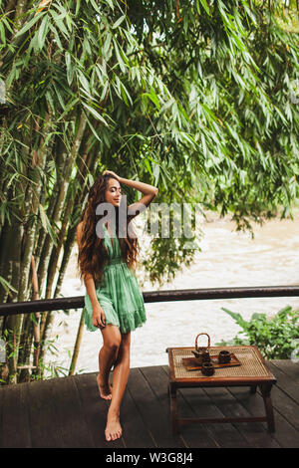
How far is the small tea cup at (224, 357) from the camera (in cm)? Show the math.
Edges: (224, 350), (224, 364)
Real size ≈ 6.6 cm
Size in pixels = 364 − 350 = 14 px
Focal length ≈ 460 px
Depth = focal length × real size ÷ size in pixels = 460 × 6.6 ÷ 14 = 216.9 cm
